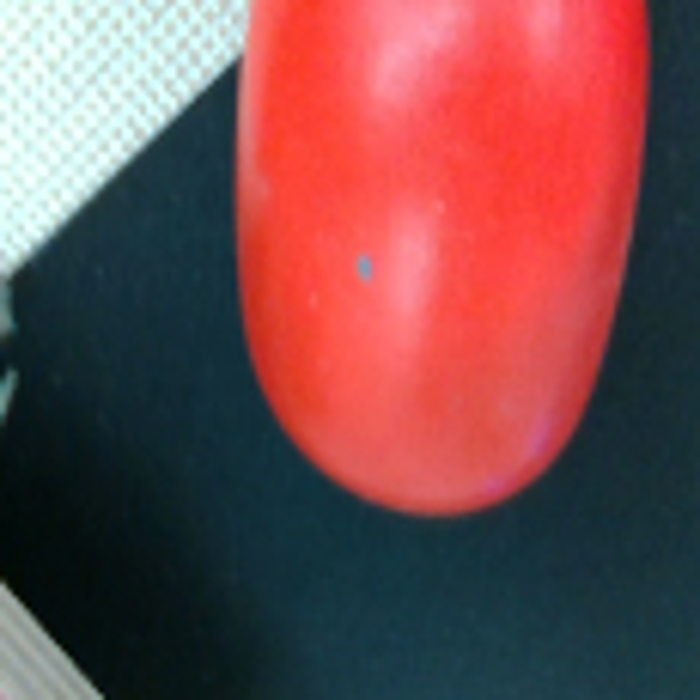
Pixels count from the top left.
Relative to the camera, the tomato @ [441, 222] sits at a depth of 8.2cm.
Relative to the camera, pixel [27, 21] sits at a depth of 11.2cm.
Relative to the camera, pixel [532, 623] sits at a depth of 16.5cm.
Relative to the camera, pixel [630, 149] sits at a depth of 8.8cm.
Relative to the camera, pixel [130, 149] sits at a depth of 12.1cm.
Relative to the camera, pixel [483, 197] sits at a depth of 8.2cm.
